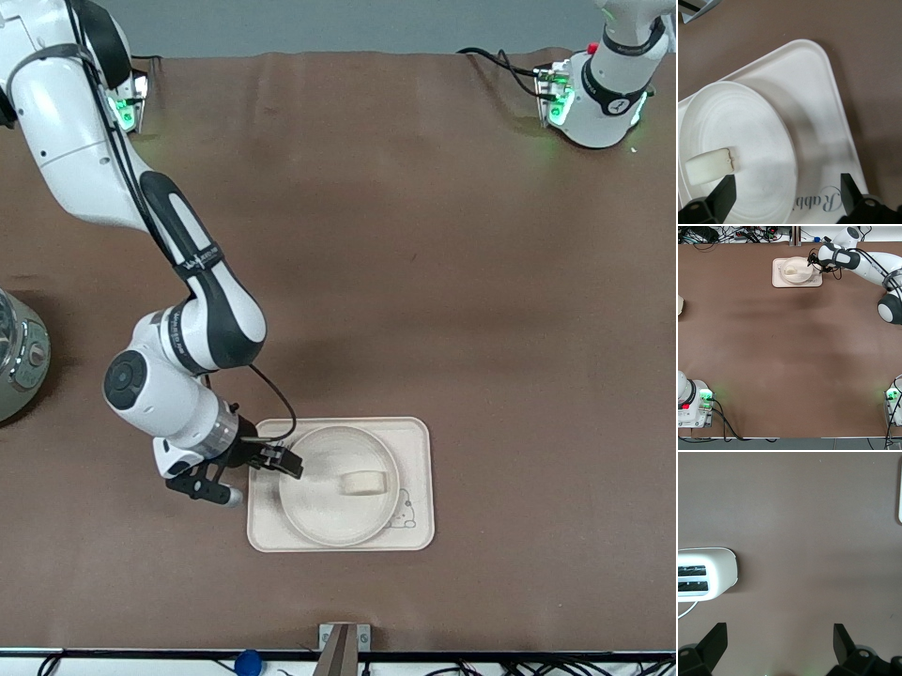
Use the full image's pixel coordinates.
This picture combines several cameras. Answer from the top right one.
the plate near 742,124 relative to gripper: left 61 mm; up 34 mm; forward 70 mm
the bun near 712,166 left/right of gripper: left
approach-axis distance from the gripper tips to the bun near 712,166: 57 mm
